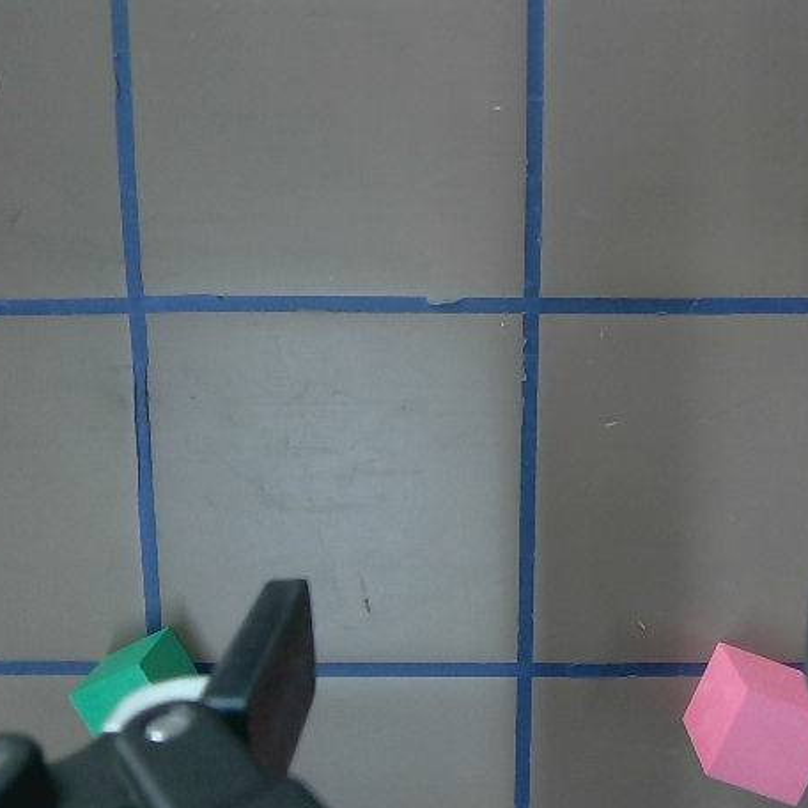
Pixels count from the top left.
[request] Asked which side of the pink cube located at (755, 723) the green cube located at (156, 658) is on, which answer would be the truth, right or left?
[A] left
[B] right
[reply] A
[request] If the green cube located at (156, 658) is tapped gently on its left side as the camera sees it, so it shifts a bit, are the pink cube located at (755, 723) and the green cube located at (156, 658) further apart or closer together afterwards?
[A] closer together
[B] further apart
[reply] A
